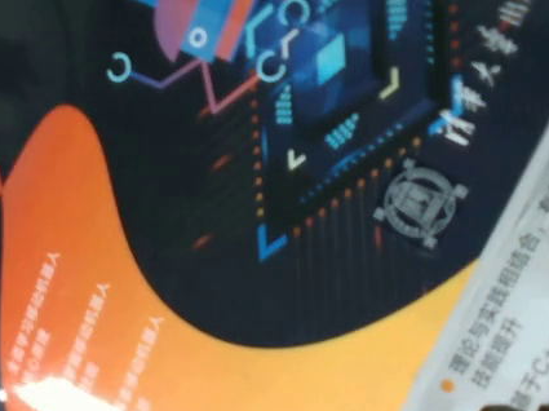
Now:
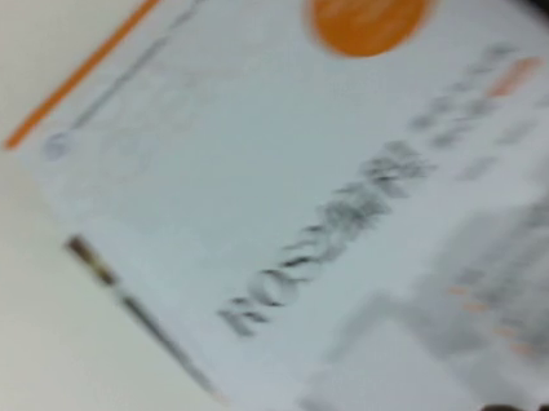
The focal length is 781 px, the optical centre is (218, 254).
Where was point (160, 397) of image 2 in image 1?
out of view
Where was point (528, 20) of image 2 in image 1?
out of view
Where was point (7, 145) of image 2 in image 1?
out of view
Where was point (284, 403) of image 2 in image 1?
out of view
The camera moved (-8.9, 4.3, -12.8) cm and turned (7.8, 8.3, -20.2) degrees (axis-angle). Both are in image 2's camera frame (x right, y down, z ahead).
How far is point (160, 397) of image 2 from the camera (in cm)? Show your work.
Same point in image 1: out of view, so can't triangulate
Depth by eye ≈ 34.3 cm
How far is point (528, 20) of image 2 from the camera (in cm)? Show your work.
Same point in image 1: out of view, so can't triangulate
Depth by eye ≈ 31.8 cm
